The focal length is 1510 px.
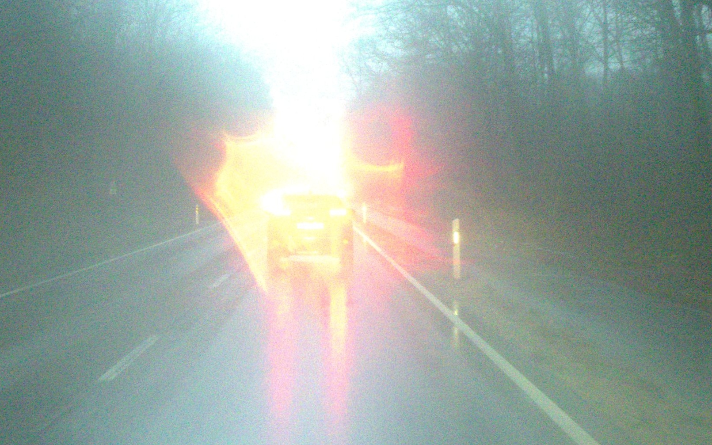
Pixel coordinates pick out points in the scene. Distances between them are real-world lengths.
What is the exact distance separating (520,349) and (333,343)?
13.9 metres

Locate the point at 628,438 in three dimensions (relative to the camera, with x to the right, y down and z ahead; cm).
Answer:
(173, 137, 968)

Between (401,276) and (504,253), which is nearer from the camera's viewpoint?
(504,253)

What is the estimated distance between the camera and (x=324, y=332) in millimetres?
29506

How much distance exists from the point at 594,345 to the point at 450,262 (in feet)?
35.9

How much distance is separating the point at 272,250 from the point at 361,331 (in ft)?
7.63

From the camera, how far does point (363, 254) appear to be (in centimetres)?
2953

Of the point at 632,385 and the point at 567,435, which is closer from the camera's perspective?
the point at 567,435

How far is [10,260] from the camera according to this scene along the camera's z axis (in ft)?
88.0

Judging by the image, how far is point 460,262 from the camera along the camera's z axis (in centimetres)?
2688

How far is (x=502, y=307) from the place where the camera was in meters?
20.6

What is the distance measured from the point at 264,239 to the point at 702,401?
60.6 feet

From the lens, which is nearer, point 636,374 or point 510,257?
point 636,374

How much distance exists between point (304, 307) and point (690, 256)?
1030 cm

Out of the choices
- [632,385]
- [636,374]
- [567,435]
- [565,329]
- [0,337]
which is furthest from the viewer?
[0,337]

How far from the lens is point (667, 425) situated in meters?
10.4

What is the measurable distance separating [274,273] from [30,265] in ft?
16.3

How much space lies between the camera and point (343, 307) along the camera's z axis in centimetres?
2955

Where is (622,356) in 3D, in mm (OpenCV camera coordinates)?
(2524, 1262, 14388)

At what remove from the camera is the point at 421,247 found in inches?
1061

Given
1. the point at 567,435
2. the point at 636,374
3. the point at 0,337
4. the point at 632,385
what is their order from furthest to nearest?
the point at 0,337
the point at 636,374
the point at 632,385
the point at 567,435

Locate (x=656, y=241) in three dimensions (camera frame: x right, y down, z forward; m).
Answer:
(8.01, 0.50, 40.56)

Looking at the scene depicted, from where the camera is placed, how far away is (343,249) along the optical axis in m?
29.5
